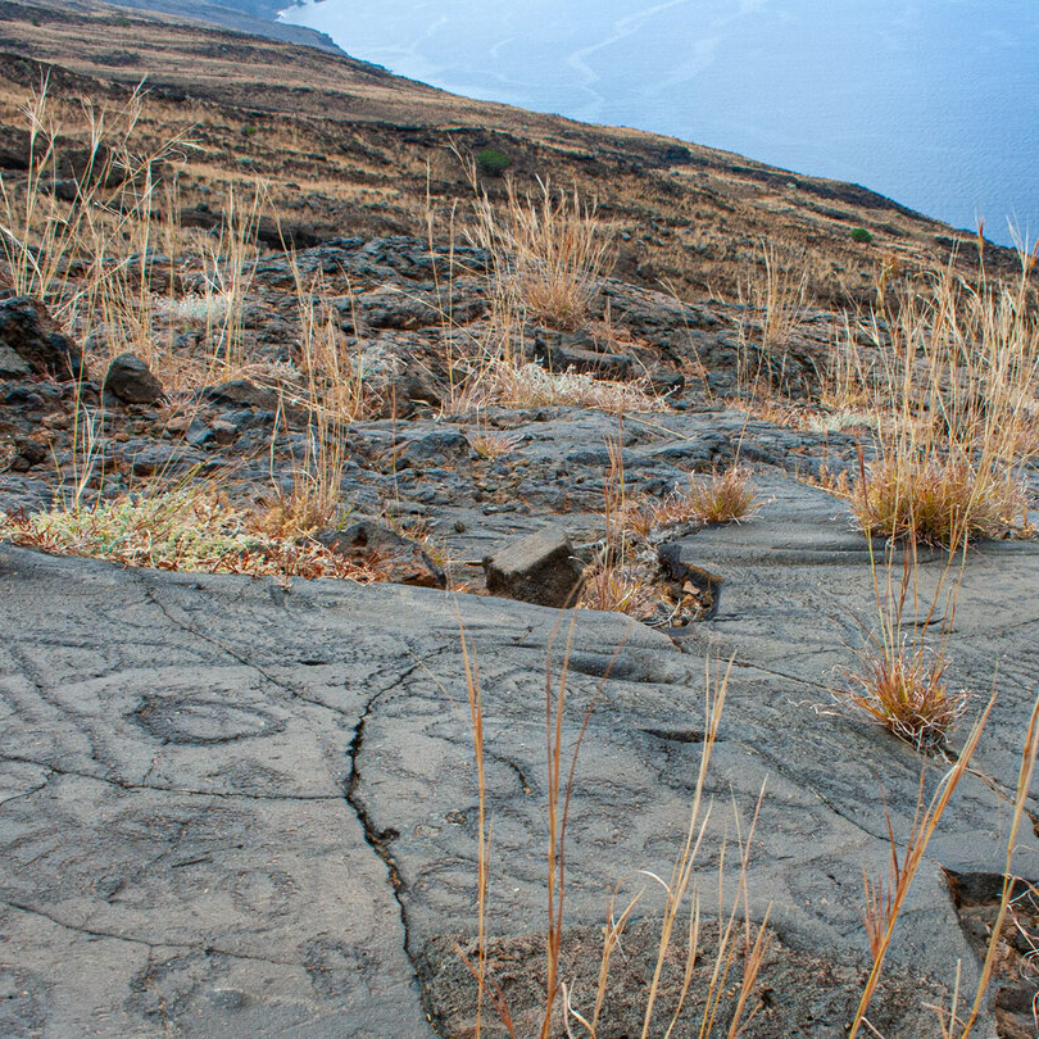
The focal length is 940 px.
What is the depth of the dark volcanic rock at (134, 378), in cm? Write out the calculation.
Opposite edges: (103, 384), (162, 384)
Real size ≈ 29.0 cm
Size in the image = 162 − 103 = 59 px
Distance = focal length × real size ÷ size in the image = 940 × 29.0 ÷ 59 = 462.0 cm
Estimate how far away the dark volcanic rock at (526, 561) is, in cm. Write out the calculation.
Opposite edges: (484, 567), (581, 567)
Real size ≈ 31.5 cm
Size in the image = 581 − 484 = 97 px
Distance = focal length × real size ÷ size in the image = 940 × 31.5 ÷ 97 = 305.3 cm
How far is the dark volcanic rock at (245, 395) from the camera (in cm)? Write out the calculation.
Opposite edges: (204, 389), (279, 398)
Real size ≈ 38.4 cm
Size in the image = √((279 − 204)² + (398 − 389)²) = 76 px
Distance = focal length × real size ÷ size in the image = 940 × 38.4 ÷ 76 = 474.9 cm
